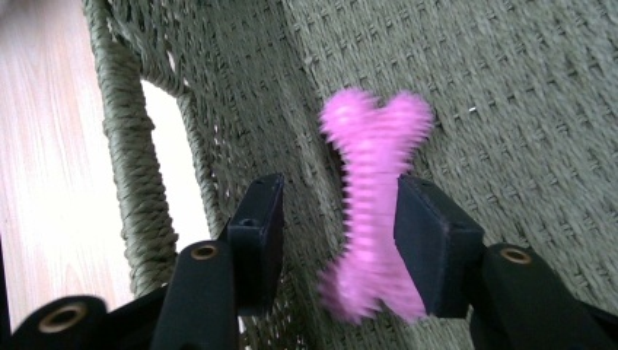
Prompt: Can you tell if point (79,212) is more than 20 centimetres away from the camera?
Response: yes

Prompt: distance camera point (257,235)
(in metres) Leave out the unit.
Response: 0.071

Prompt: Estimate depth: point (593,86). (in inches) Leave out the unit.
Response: 6.6

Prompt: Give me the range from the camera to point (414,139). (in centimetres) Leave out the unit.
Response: 18.1

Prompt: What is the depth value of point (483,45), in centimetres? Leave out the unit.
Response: 18.6

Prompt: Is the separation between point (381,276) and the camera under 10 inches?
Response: yes

